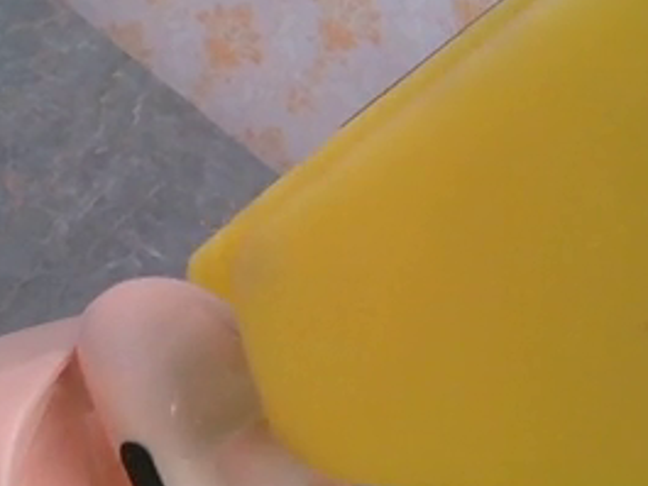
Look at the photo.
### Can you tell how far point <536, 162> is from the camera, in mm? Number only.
47

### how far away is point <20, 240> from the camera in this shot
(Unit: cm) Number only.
44.4

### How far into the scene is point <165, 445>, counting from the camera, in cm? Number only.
6.8

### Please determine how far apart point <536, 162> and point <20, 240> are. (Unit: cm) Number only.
42.5

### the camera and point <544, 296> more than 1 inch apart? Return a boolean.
true

